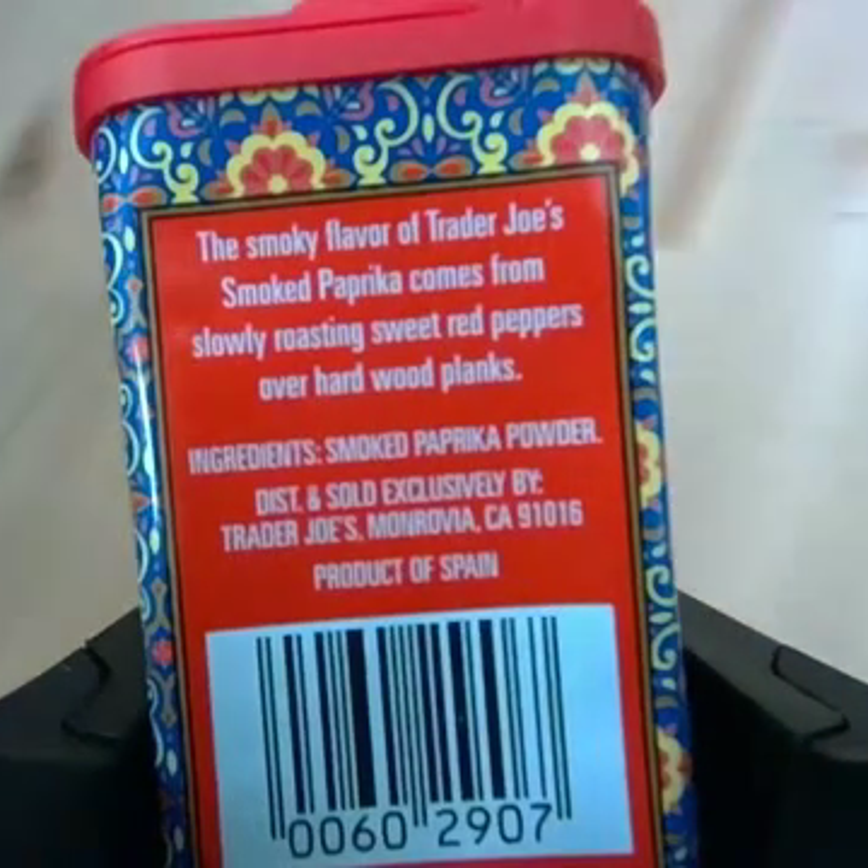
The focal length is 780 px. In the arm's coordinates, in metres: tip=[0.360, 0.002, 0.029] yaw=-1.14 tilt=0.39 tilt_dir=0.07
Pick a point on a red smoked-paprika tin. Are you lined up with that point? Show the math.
Red smoked-paprika tin: at (389, 483)
Where the gripper would land: (409, 578)
Gap right in the image: about -0.013 m
Gap up in the image: about 0.016 m
Image right, in the arm's axes = (cos(yaw), sin(yaw)) = (cos(-1.14), sin(-1.14)) = (0.418, -0.909)
Image up, in the arm's axes = (-sin(yaw), cos(yaw)) = (0.909, 0.418)
Move = gap right * image right + gap up * image up = -0.013 * (0.418, -0.909) + 0.016 * (0.909, 0.418) = (0.009, 0.019) m
Target = tip + move = (0.360, 0.002) + (0.009, 0.019) = (0.369, 0.021) m
Length of the move = sqrt(0.009^2 + 0.019^2) = 0.021 m
Lined up (within 0.02 m)? 0.021 >= 0.02, so no
